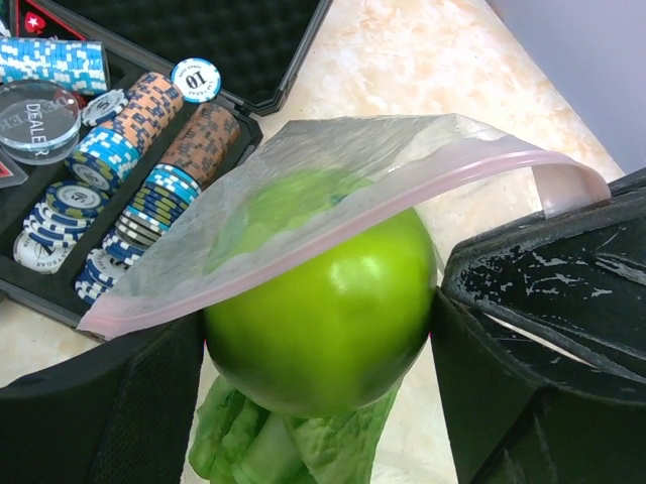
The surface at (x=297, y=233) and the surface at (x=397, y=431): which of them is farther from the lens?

the surface at (x=397, y=431)

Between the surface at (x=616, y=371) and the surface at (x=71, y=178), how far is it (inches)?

13.4 in

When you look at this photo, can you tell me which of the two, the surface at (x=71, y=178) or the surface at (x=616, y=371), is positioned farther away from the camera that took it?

the surface at (x=71, y=178)

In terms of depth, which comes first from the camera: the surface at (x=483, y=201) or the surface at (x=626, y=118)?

the surface at (x=483, y=201)

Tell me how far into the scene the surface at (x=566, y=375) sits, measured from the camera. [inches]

3.0 in

